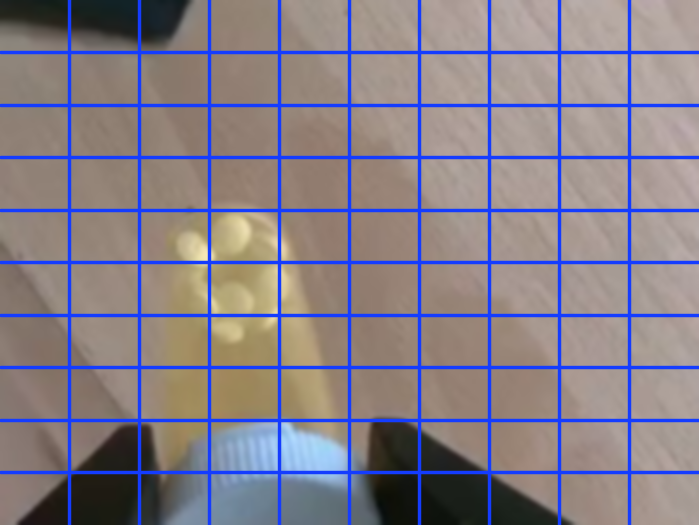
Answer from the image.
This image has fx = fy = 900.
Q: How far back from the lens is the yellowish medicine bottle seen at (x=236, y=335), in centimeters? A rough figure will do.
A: 12 cm
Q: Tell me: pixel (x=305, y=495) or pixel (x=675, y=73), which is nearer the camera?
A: pixel (x=305, y=495)
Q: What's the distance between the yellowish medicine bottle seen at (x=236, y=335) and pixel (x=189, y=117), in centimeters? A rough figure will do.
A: 8 cm
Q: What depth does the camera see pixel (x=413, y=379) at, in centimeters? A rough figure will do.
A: 19 cm
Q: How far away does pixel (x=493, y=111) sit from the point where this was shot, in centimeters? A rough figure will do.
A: 20 cm
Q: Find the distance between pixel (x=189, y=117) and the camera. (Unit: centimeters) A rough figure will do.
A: 19 cm
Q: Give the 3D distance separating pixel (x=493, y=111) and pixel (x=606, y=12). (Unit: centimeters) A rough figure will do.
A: 3 cm
